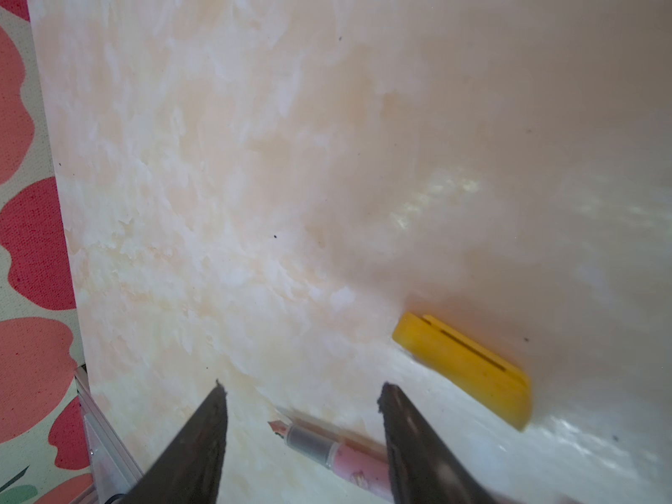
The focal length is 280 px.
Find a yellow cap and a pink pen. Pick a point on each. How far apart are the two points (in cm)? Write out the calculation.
Yellow cap: at (494, 382), depth ≈ 8.8 cm
Pink pen: at (351, 464), depth ≈ 12.4 cm
Difference across the image ≈ 6.4 cm
Depth difference = 12.4 - 8.8 = 3.6 cm
Distance = √(difference across the image² + depth difference²) = √(6.4² + 3.6²) = 7.3 cm
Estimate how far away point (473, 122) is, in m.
0.08
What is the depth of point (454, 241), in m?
0.09
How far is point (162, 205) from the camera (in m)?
0.19
